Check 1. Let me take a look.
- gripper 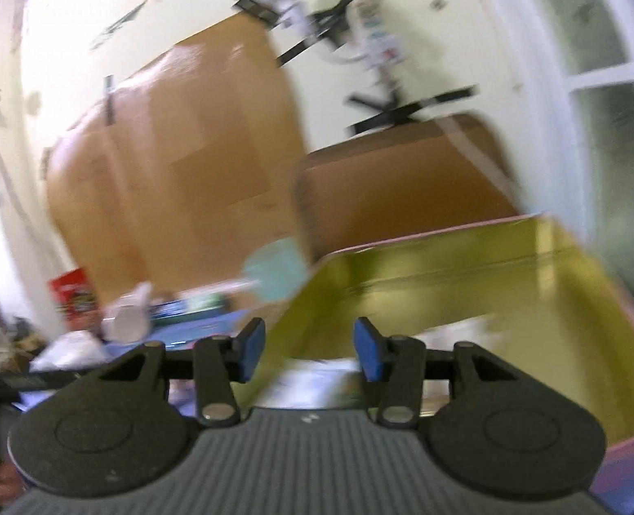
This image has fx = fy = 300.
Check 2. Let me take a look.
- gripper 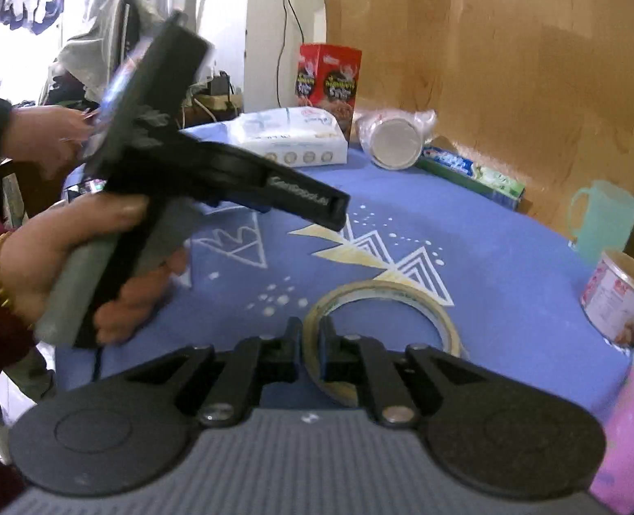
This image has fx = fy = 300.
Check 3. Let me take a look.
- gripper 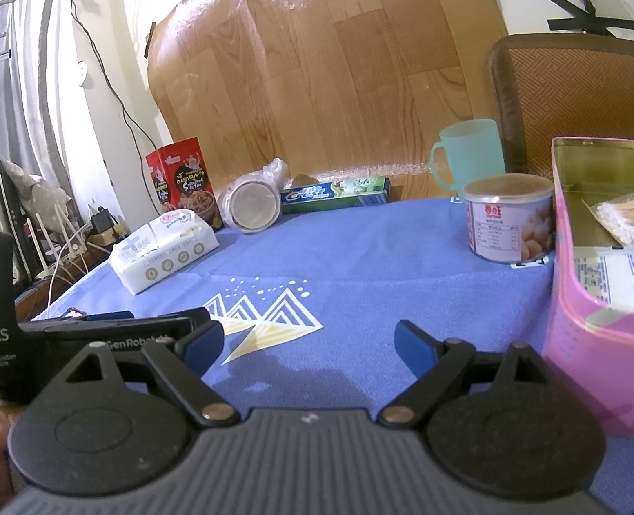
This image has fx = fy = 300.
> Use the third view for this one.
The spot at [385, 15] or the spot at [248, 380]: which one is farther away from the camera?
spot at [385, 15]
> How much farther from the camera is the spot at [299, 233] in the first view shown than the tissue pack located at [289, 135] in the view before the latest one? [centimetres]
17.4
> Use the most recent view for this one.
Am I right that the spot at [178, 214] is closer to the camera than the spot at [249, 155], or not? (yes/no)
Yes
